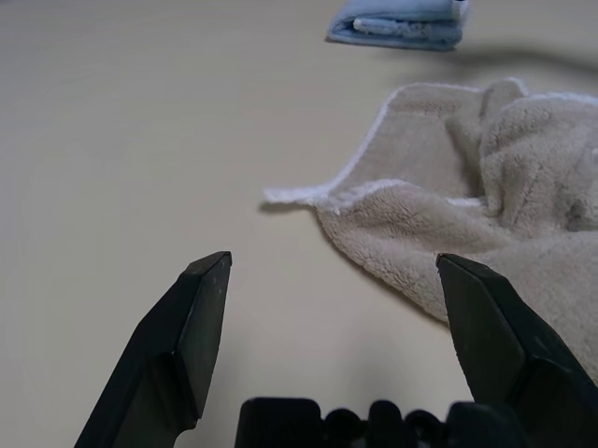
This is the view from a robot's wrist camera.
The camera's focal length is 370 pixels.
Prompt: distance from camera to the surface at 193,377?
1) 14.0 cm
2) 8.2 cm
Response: 2

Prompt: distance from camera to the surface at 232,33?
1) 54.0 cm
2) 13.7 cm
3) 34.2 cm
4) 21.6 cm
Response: 1

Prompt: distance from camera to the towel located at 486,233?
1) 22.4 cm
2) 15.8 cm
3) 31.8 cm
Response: 1

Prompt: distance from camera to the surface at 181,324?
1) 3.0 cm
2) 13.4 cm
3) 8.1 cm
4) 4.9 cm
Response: 3

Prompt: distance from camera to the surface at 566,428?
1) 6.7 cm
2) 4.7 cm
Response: 1

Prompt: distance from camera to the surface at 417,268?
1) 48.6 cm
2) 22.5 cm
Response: 2

